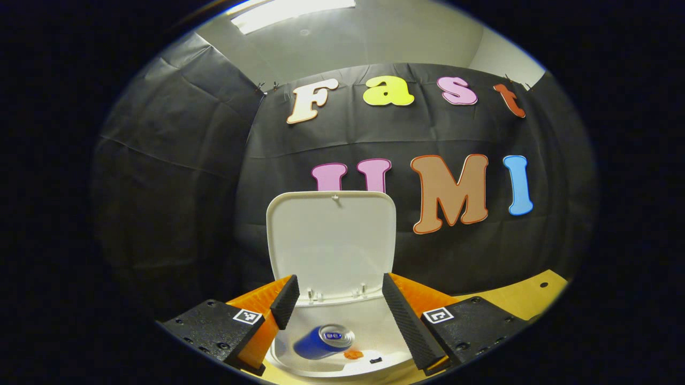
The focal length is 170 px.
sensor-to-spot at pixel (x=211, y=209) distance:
21 in
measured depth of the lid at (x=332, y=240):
9 in
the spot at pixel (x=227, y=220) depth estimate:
25 in
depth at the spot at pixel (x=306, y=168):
27 in
